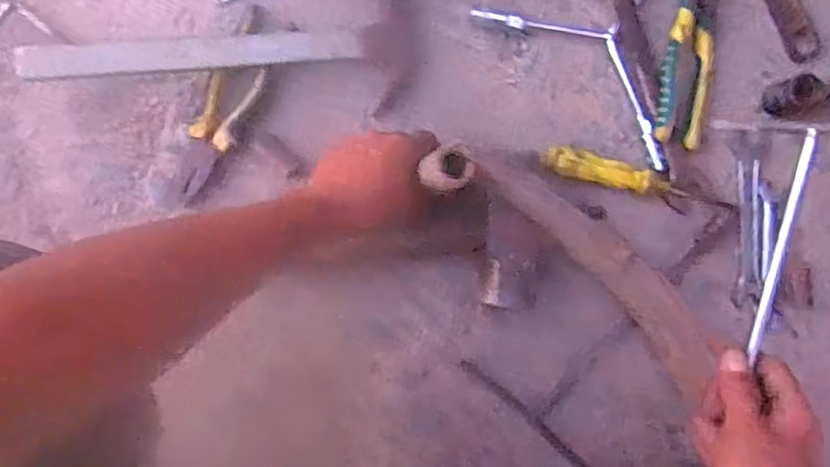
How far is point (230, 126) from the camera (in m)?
0.538
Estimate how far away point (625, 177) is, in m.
0.545
